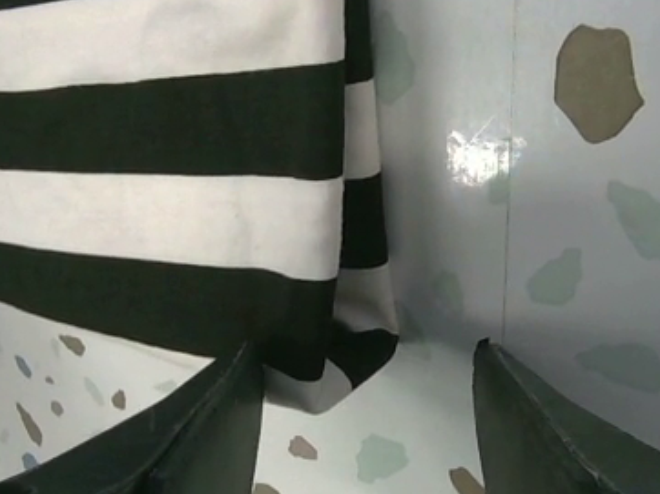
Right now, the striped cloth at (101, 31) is 9.1cm from the gripper tips.
